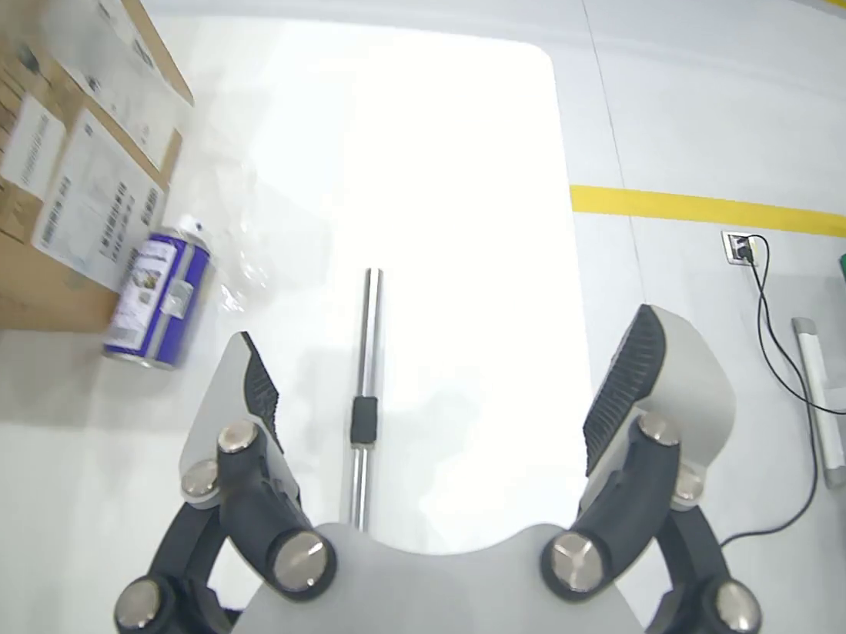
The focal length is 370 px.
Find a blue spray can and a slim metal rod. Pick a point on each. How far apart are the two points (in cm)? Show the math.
Blue spray can: pixel (159, 290), depth: about 24.8 cm
Slim metal rod: pixel (371, 338), depth: about 29.2 cm
Offset across the image: about 14.1 cm
Depth offset = 29.2 - 24.8 = 4.4 cm
Straight-line distance = sqrt(offset across the image^2 + depth offset^2) = sqrt(14.1^2 + 4.4^2) = 14.8 cm
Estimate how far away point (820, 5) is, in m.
1.717
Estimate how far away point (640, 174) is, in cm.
115.5
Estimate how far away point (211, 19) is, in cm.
36.5
